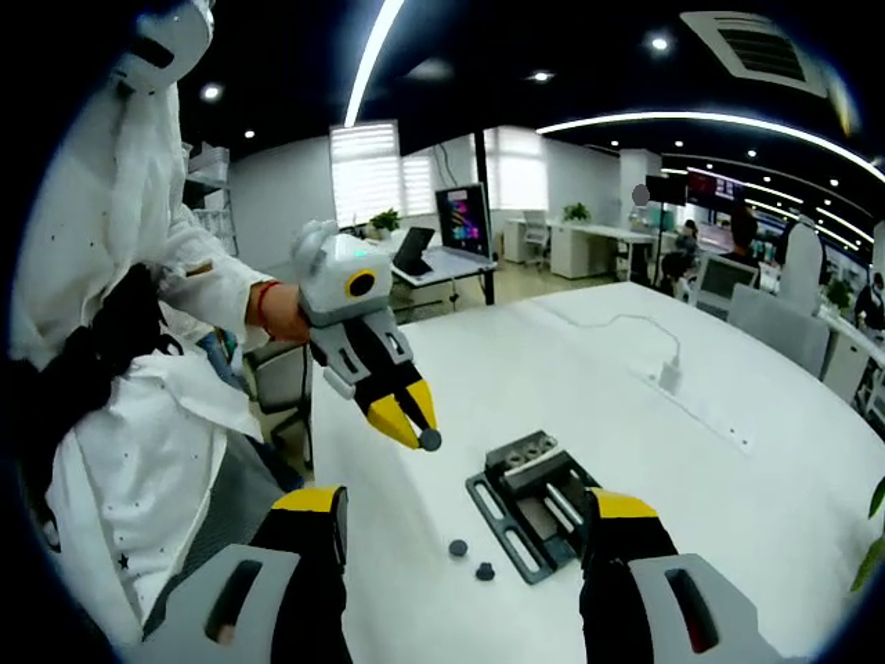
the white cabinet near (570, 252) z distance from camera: 132.8 inches
